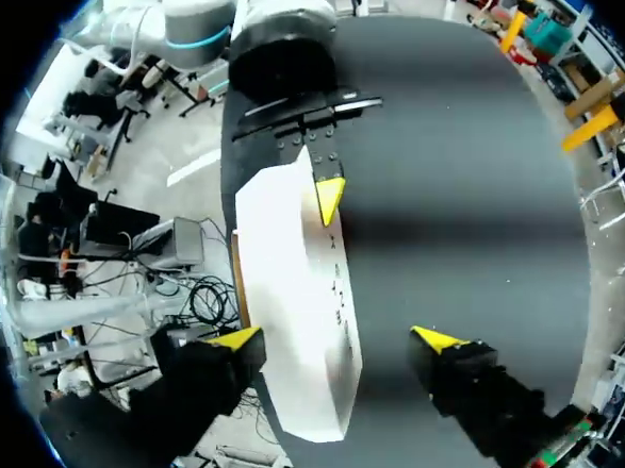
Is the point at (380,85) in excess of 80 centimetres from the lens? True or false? false
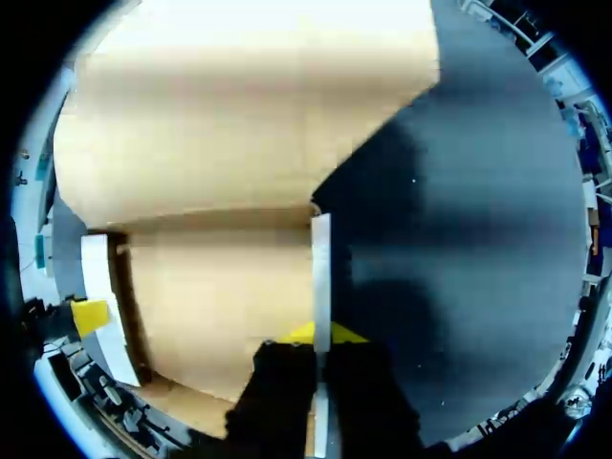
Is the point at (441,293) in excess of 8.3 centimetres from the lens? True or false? true
